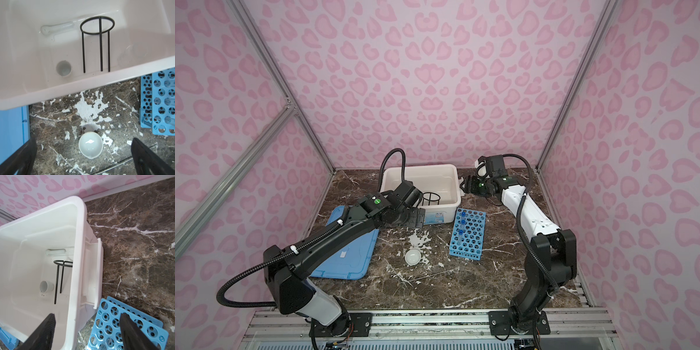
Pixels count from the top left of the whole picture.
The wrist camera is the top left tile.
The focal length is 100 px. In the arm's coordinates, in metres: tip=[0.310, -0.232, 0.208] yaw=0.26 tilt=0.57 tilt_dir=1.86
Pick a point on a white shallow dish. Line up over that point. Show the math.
White shallow dish: at (90, 145)
Where the gripper would land: (83, 113)
Gap right in the image: about 0.020 m
Gap up in the image: about -0.079 m
Image right, in the arm's axes = (cos(yaw), sin(yaw)) = (cos(0.26), sin(0.26)) = (0.966, 0.257)
Image up, in the arm's axes = (-sin(yaw), cos(yaw)) = (-0.257, 0.966)
Move = gap right * image right + gap up * image up = 0.020 * (0.966, 0.257) + (-0.079) * (-0.257, 0.966) = (0.040, -0.071) m
Target = tip + move = (0.310, -0.232) + (0.040, -0.071) = (0.350, -0.303) m
Distance to move = sqrt(0.040^2 + (-0.071)^2) = 0.081 m
Already lined up (within 0.02 m)? 0.081 >= 0.02, so no
